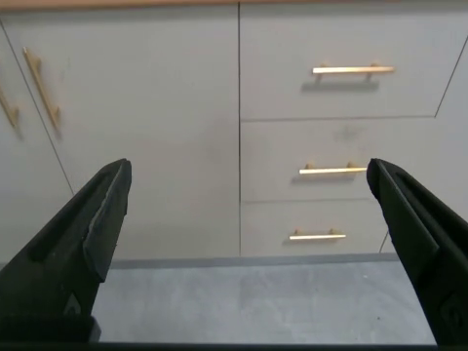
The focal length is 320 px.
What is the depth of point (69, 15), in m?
0.495
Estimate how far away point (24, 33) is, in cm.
51.3
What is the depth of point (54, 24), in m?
0.504
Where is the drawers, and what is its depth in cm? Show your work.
Pixel: (345, 107)
Opposite edges: (242, 62), (457, 58)
Apparent span = √((457 − 242)² + (62 − 58)²) = 215 px
True span ≈ 37.7 cm
Distance = focal length × true span / apparent span = 320 × 37.7 / 215 = 56.1 cm
